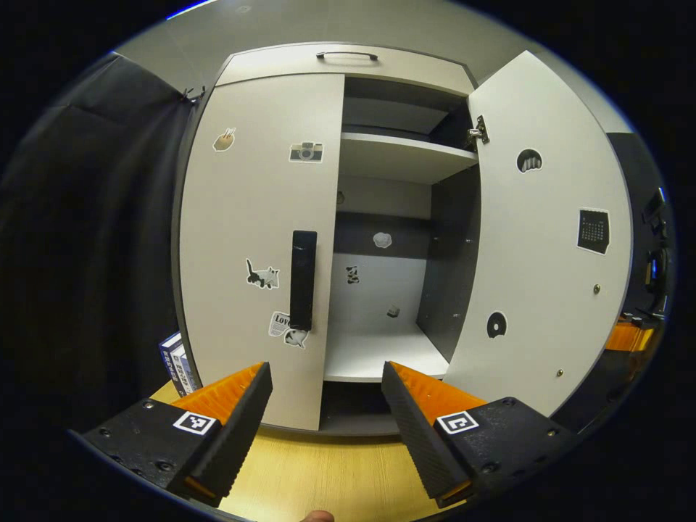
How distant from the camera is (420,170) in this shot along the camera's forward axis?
1.466ft

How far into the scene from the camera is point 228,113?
0.885 ft

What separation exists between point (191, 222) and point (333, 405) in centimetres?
56.6

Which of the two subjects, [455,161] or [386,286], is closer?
[455,161]

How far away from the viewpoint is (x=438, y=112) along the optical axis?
0.387 m

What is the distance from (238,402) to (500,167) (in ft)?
1.297

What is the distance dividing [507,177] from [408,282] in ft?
1.430

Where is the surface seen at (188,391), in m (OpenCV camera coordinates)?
(-0.435, 0.417, 0.434)

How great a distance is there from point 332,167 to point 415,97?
11.29 inches

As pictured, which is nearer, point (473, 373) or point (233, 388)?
point (233, 388)

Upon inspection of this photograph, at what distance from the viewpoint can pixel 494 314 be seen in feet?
0.887

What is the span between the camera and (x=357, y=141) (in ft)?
1.082

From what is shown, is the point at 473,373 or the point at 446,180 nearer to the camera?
the point at 473,373

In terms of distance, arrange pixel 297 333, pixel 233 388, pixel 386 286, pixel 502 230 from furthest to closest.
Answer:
1. pixel 386 286
2. pixel 297 333
3. pixel 502 230
4. pixel 233 388

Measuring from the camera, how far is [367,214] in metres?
0.601

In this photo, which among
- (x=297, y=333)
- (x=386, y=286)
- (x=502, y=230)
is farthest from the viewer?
(x=386, y=286)

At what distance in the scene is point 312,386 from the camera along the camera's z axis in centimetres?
34.9

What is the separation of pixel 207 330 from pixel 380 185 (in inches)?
21.69

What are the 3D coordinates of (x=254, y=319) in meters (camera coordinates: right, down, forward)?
(-0.140, 0.101, 0.320)

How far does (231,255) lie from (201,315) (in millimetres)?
132

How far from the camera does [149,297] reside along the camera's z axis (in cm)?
60.0

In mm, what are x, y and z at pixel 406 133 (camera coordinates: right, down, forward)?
(174, -414, 556)

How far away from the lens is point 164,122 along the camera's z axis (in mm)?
501
